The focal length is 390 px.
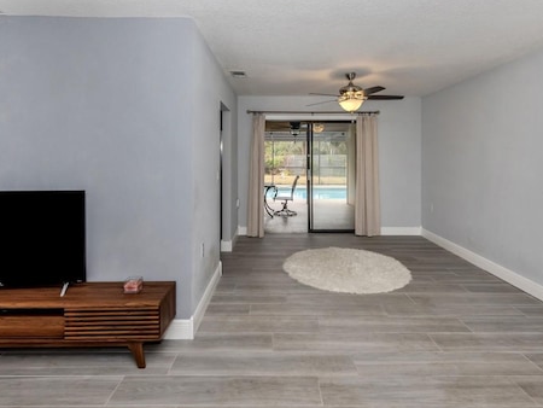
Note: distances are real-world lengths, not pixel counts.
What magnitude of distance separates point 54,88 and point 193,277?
1829mm

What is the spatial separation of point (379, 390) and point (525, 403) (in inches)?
30.9

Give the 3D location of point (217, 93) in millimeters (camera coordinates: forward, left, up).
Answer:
(4307, 621, 1266)

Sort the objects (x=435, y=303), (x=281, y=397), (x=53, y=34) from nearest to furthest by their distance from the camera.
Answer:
(x=281, y=397) < (x=53, y=34) < (x=435, y=303)

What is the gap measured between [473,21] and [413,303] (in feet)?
8.29

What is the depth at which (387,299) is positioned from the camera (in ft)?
13.0

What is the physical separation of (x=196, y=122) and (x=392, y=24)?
1.79 metres

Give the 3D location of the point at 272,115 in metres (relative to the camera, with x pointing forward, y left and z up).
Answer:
(6.83, 0.01, 1.59)

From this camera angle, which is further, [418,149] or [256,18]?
[418,149]

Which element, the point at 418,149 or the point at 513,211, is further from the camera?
the point at 418,149

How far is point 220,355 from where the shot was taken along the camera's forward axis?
2.79 metres

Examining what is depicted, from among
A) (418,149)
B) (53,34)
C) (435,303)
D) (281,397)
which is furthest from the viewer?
(418,149)

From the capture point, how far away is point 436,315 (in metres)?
3.59

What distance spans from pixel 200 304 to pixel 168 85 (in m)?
1.88

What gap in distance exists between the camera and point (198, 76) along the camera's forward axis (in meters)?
3.13

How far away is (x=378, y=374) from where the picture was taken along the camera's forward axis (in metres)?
2.61

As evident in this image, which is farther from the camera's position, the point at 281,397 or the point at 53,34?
the point at 53,34

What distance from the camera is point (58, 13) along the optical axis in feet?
8.96

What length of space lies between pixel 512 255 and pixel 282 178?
517 cm

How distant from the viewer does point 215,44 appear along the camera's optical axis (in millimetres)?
3554

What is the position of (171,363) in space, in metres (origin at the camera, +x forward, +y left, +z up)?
(2.66, 0.69, -1.08)

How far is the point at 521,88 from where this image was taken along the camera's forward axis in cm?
428

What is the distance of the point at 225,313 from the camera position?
139 inches
